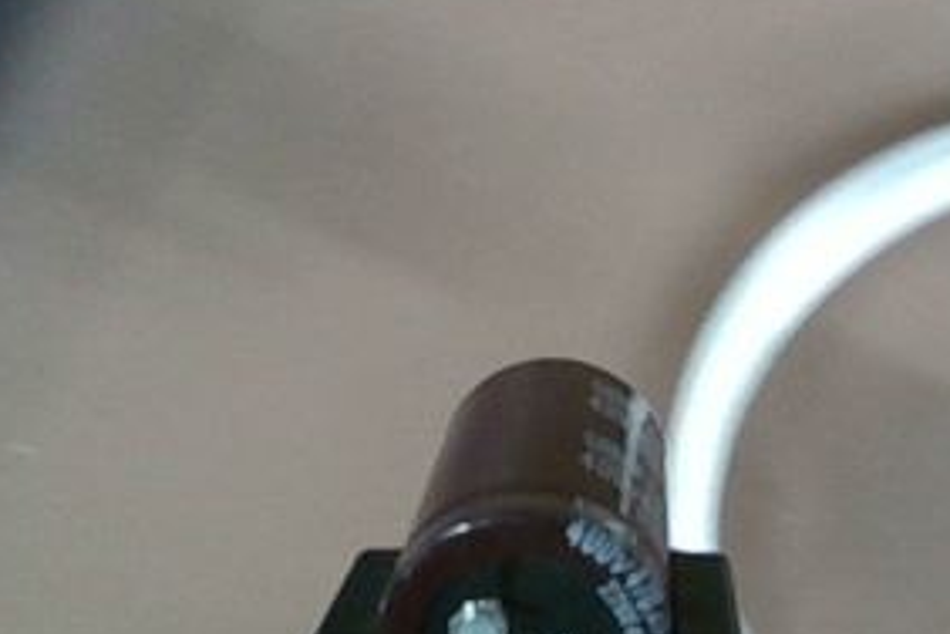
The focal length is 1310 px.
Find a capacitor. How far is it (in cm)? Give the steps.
Location: (523, 625)
Edge pixels: (399, 563), (668, 563)
Size in pixels = 668 - 399 = 269 px
Actual size ~ 2.7 cm
Depth = focal length * actual size / size in pixels = 1310 * 2.7 / 269 = 13.1 cm
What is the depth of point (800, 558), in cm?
27.7
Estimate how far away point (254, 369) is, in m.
0.278
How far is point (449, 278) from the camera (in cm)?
26.9
